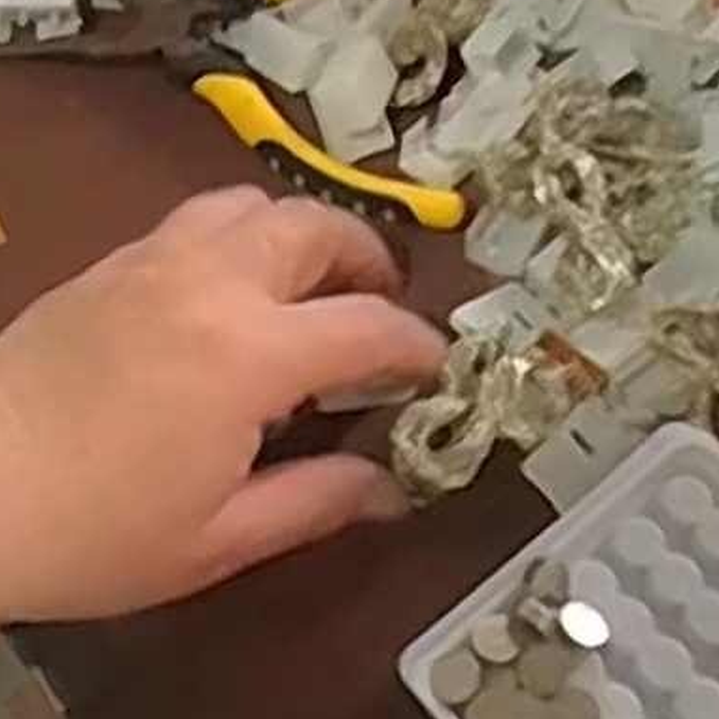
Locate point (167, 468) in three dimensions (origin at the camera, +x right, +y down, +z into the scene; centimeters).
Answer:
(-4.2, 2.3, 31.0)

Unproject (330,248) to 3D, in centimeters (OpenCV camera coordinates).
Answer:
(-0.7, -2.8, 35.5)

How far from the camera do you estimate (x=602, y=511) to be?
13.85 inches

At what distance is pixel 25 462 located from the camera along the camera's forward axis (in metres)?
0.307

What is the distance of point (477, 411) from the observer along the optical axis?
350 mm

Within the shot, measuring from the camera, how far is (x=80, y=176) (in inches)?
16.48

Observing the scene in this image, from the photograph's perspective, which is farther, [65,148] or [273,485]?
[65,148]

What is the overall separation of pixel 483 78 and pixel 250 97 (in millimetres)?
69

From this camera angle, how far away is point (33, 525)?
0.306 m

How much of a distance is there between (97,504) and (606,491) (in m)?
0.125

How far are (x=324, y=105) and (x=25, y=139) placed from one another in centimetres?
9.3

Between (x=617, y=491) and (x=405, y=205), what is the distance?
10.0cm

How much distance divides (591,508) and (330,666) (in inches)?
2.90

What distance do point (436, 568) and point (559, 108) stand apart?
0.137 m

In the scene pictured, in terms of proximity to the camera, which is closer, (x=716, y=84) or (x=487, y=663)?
(x=487, y=663)

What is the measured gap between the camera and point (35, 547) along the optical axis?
1.007 feet

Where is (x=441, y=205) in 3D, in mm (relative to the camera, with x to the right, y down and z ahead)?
(23, -43, 395)

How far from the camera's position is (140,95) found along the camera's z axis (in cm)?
42.4

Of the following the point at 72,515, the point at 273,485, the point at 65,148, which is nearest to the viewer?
the point at 72,515

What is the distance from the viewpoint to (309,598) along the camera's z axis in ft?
1.171

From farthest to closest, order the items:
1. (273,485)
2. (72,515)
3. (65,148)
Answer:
(65,148), (273,485), (72,515)

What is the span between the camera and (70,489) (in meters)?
0.306
